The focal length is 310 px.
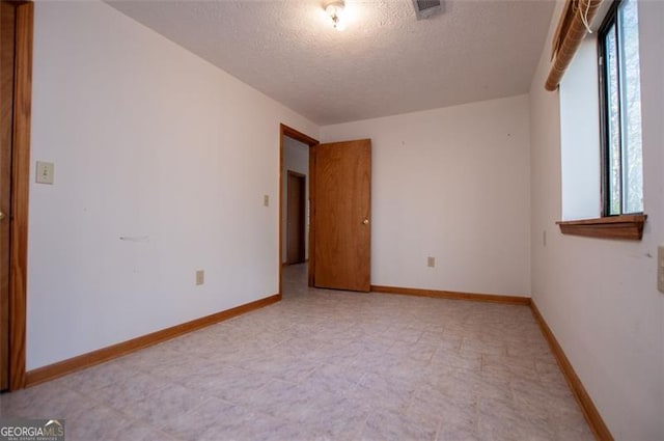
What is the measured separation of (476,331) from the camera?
2.40m

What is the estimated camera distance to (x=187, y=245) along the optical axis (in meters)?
2.41

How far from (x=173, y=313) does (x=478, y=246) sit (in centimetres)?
304

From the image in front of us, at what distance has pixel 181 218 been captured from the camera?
7.75 feet

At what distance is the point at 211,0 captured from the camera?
1849mm

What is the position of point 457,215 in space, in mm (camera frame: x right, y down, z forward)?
(1423, -59, 3525)

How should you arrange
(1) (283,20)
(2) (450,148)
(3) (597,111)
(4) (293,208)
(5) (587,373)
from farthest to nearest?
(4) (293,208) → (2) (450,148) → (1) (283,20) → (3) (597,111) → (5) (587,373)

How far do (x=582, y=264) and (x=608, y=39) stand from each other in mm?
1074

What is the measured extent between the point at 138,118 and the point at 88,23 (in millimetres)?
555

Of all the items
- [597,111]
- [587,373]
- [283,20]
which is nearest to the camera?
[587,373]

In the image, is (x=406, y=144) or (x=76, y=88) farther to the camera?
(x=406, y=144)

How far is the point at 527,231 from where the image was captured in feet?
10.6

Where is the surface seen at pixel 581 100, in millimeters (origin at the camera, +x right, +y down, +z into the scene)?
(1366, -659, 1696)

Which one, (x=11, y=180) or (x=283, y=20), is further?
(x=283, y=20)

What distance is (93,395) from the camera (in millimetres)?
1483

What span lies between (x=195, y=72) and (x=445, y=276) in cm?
320

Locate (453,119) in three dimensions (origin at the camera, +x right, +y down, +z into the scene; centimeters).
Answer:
(140, -116, 356)

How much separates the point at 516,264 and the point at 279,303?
2535 millimetres

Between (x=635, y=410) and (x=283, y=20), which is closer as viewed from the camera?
(x=635, y=410)

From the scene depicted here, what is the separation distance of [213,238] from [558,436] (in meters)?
2.47

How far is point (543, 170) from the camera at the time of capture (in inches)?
97.3

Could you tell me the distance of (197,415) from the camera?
52.7 inches

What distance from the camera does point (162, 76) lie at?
2.22 metres
